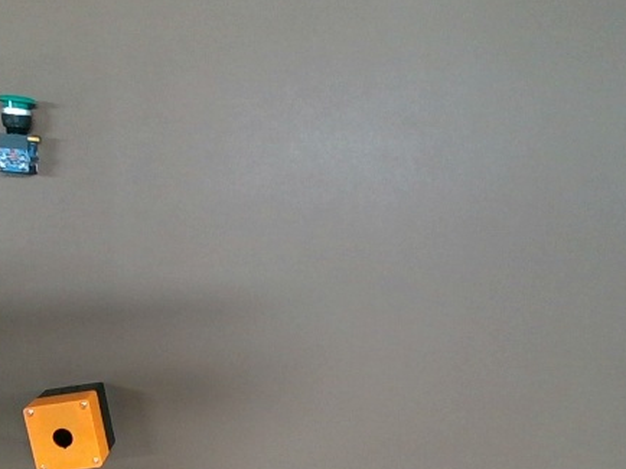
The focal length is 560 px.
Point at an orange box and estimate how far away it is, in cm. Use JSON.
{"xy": [68, 422], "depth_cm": 59.7}
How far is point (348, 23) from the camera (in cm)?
58.7
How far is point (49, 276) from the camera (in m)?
0.632
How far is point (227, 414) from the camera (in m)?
0.663
